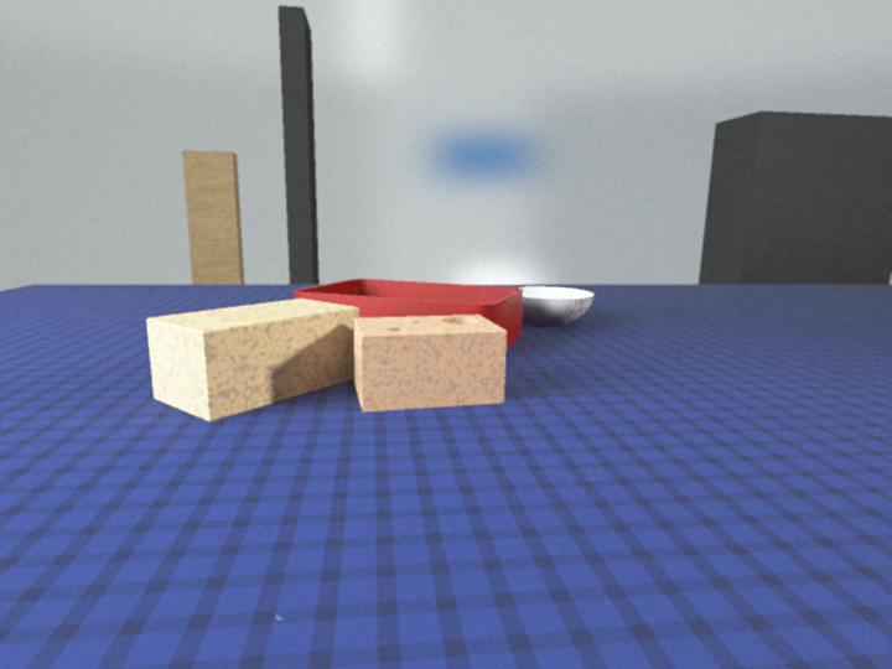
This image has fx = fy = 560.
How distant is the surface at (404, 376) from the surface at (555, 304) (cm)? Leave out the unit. 23
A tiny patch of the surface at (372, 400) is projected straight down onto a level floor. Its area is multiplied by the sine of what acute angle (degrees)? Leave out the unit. 0
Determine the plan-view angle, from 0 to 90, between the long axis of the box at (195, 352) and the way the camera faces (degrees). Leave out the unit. 37
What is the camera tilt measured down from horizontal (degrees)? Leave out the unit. 12
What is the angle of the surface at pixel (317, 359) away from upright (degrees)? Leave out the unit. 0
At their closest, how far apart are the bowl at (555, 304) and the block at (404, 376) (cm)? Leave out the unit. 16
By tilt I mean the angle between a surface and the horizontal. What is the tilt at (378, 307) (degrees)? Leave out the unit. 90
